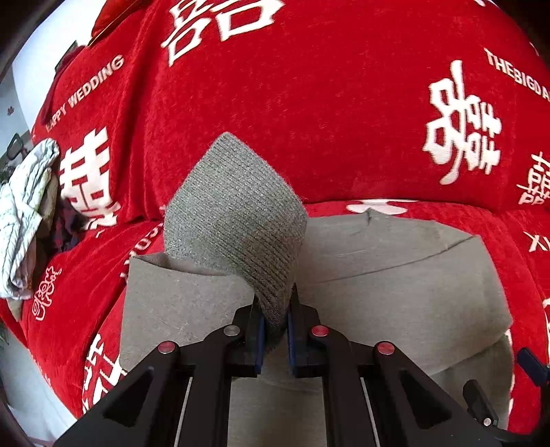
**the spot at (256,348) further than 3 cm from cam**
Yep

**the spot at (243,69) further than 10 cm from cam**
Yep

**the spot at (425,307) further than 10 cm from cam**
Yep

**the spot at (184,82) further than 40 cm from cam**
Nope

